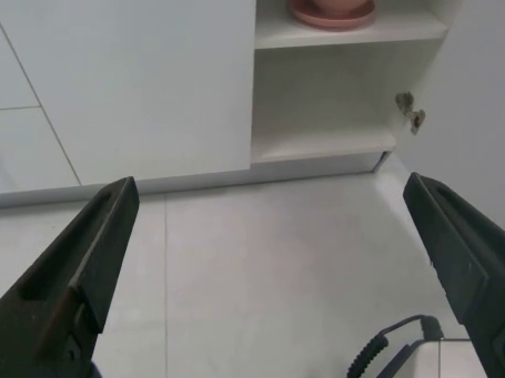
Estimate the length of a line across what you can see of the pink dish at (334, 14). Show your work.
Real span: about 15.3 cm
Edge pixels: (293, 14), (374, 14)
Apparent span = 374 - 293 = 81 px
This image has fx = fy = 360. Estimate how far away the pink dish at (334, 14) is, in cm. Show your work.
Depth = focal length * real span / apparent span = 360 * 15.3 / 81 = 68.0 cm
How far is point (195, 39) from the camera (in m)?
0.60
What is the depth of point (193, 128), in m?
0.74
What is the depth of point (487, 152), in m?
0.65
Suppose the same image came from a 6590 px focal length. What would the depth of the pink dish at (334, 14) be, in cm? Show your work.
Depth = focal length * real span / apparent span = 6590 * 15.3 / 81 = 1244.8 cm
